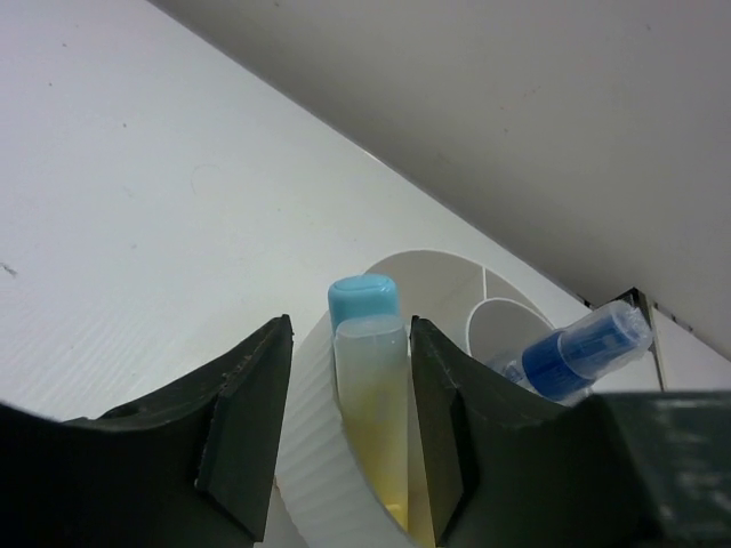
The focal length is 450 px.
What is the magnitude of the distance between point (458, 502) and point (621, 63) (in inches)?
16.74

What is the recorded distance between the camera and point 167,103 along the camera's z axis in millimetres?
332

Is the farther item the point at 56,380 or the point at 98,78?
the point at 98,78

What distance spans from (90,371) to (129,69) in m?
0.24

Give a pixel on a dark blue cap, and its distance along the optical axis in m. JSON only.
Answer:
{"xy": [571, 353], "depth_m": 0.157}

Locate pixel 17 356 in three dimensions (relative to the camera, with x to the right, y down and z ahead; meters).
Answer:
(-0.155, 0.036, 0.195)

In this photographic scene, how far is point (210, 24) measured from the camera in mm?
460

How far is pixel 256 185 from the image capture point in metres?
0.33

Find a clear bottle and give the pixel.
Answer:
(368,378)

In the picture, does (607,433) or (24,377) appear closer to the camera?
(607,433)

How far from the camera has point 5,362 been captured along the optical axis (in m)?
0.19

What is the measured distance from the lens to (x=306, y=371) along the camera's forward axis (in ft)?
0.57

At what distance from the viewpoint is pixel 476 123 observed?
1.475ft

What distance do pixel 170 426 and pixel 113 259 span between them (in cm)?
21.2

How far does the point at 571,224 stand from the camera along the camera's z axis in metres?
0.49

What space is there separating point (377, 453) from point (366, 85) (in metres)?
0.40

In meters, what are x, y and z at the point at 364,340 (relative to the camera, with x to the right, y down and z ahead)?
(-0.002, 0.021, 0.140)

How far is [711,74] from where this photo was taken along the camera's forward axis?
0.37m

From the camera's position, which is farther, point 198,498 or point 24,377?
point 24,377
